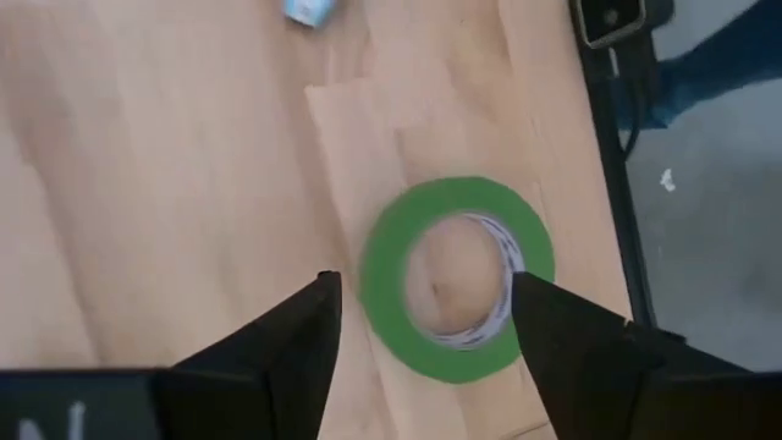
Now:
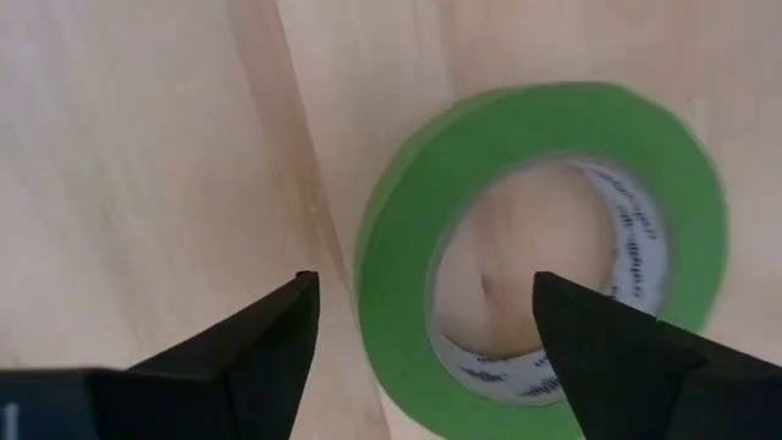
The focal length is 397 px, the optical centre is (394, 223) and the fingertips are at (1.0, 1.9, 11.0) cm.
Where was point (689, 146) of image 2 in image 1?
[523, 206]
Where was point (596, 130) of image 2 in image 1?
[478, 199]
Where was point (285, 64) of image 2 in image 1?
[323, 165]
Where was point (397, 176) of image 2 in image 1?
[382, 225]
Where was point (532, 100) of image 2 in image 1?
[445, 185]
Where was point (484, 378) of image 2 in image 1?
[443, 340]
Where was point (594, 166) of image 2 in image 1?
[480, 216]
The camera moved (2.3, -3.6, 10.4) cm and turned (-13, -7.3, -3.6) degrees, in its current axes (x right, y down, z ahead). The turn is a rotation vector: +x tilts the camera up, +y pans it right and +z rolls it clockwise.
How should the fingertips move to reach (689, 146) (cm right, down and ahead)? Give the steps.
Same point in image 1: (523, 206)
Lens distortion: small
With the camera's turn undone = (523, 206) rotated by (13, 7.3, 3.6) degrees = (592, 120)
Parallax in x = 592 - 689 = -97 px
Pixels from centre = 592 - 394 = 198 px
Depth = (focal length × move right - pixels from centre × move ahead) / parallax = (397 × 2.3 - 198 × 10.4) / (-97) = (913.1 - 2059.2) / (-97) = -1146.1 / (-97) = 11.8 cm
Right of the camera ≈ 8.9 cm
Down from the camera ≈ -2.4 cm
From the fingertips = (right, down, depth) - fingertips = (8.9, -2.4, 11.8) - (1.0, 1.9, 11.0) = (7.9, -4.3, 0.8) cm
If I closed now, would that point be between the fingertips? no
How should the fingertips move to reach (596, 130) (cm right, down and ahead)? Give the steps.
Same point in image 1: (478, 199)
Lens distortion: small
With the camera's turn undone = (478, 199) rotated by (13, 7.3, 3.6) degrees = (542, 110)
Parallax in x = 542 - 596 = -54 px
Pixels from centre = 542 - 394 = 148 px
Depth = (focal length × move right - pixels from centre × move ahead) / parallax = (397 × 2.3 - 148 × 10.4) / (-54) = (913.1 - 1539.2) / (-54) = -626.1 / (-54) = 11.6 cm
Right of the camera = (x - centre x) × depth / focal length = (596 - 394) × 11.6 / 397 = 5.9 cm
Down from the camera = (y - centre y) × depth / focal length = (130 - 223) × 11.6 / 397 = -2.7 cm
From the fingertips = (right, down, depth) - fingertips = (5.9, -2.7, 11.6) - (1.0, 1.9, 11.0) = (4.9, -4.6, 0.6) cm
If I closed now, would that point be between the fingertips? no
